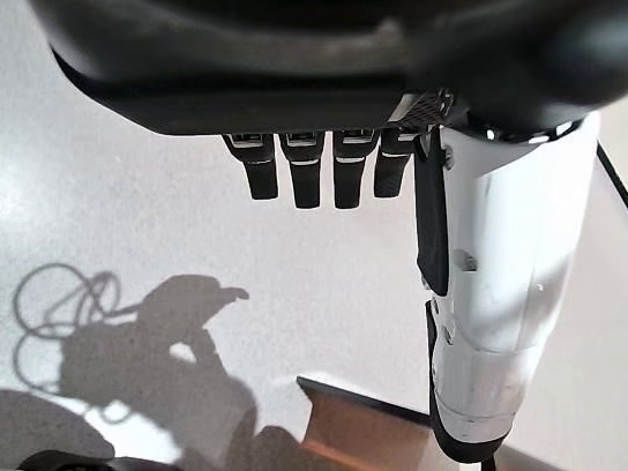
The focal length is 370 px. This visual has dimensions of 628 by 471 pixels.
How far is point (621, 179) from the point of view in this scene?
147.0 centimetres

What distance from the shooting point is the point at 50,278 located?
46.1cm

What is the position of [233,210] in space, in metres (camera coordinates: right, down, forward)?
(-0.129, -0.040, 0.603)

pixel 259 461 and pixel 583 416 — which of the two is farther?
pixel 583 416

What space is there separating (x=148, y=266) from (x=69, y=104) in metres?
0.272

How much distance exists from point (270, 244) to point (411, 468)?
40.7cm

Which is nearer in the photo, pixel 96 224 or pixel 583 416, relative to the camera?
pixel 96 224

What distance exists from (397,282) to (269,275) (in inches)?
10.24

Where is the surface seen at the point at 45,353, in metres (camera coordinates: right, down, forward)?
(-0.303, 0.134, 0.433)

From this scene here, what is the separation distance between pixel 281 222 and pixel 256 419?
302 mm

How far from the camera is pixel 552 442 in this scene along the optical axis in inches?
30.46

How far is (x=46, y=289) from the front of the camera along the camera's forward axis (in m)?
0.456

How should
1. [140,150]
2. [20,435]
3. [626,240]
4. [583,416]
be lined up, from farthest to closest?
[626,240] > [583,416] > [140,150] > [20,435]

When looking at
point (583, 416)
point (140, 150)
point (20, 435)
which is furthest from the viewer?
point (583, 416)

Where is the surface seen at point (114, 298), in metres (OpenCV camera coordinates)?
(-0.252, 0.080, 0.483)

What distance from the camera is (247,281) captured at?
1.876 feet

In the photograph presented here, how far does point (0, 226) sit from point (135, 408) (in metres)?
0.272

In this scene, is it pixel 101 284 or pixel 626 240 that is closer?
pixel 101 284

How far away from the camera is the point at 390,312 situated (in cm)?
67.6

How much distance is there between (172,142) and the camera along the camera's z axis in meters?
0.600

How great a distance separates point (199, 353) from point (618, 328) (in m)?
1.175

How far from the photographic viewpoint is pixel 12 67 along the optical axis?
54.2cm

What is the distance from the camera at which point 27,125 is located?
1.705 ft
